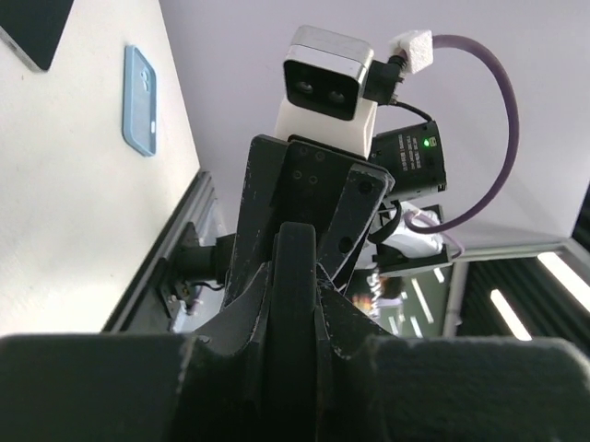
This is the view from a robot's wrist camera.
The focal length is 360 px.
From the lens, point column 185, row 63 is about 74 cm away.
The 3D distance between point column 116, row 273 and point column 185, row 63 comes to 49 cm.
In this image, the depth of point column 79, row 106 is roughly 40 cm.
Measured from the camera, point column 116, row 273 is 45 cm away.
The camera is separated from point column 509, row 311 by 347 cm.
